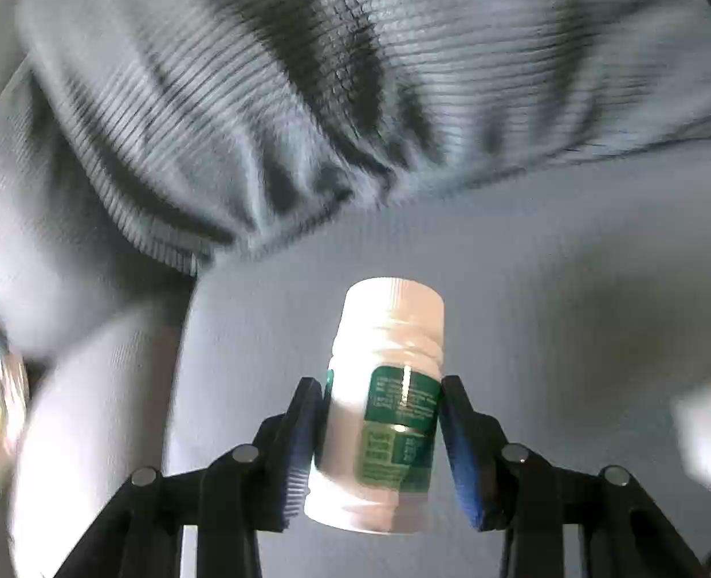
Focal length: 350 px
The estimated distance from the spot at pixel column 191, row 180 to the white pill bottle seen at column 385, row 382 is 0.219 metres.
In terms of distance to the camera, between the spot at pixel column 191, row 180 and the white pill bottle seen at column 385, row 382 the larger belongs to the spot at pixel column 191, row 180.
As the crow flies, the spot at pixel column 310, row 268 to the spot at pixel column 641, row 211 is 0.212 metres.
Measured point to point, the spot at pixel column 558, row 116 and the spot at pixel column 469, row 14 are 0.086 metres apart.
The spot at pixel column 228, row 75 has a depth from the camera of 0.173 metres.
